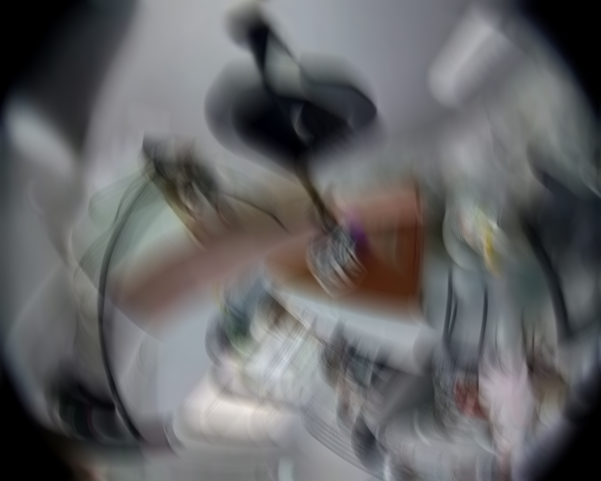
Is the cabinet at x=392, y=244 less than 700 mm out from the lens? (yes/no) yes
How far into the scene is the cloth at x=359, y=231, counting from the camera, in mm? 404 mm
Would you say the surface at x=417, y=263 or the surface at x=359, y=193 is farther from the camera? the surface at x=359, y=193
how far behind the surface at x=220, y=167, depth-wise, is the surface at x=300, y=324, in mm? 1009 mm
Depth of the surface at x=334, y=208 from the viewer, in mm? 958 mm
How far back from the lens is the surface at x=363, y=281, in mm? 357 mm
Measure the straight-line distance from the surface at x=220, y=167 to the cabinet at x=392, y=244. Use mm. 2080 mm
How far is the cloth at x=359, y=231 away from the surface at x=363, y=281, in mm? 146 mm
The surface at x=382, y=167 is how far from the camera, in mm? 709 mm
